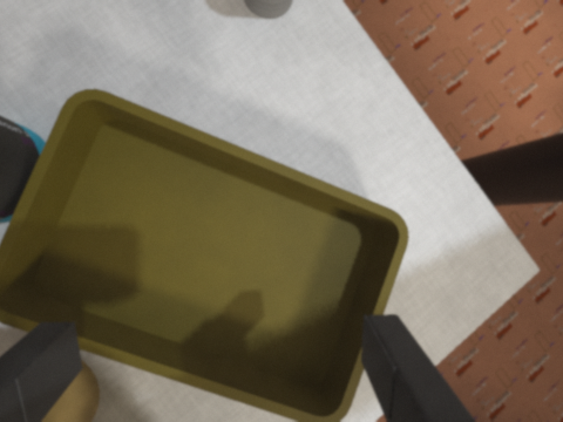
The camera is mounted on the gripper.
Camera-to-point at [226, 92] range? Tell me briefly. 20.8 centimeters or so.
Report the depth value at the point at [150, 171]. Tell me briefly. 19.7 centimeters.
Which one's further back, the point at [458, 65] or the point at [238, 47]? Tell me briefly. The farther one is the point at [458, 65].
Which is farther from the spot the photo was taken from, the point at [103, 205] or the point at [431, 251]? Tell me briefly. The point at [431, 251] sits farther back.
Range to the tray located at [196, 259]? Tell me briefly. About 19.9 centimeters from the camera.
what is distance of the point at [147, 244] to the camera
Tell me briefly. 19.5 centimeters.
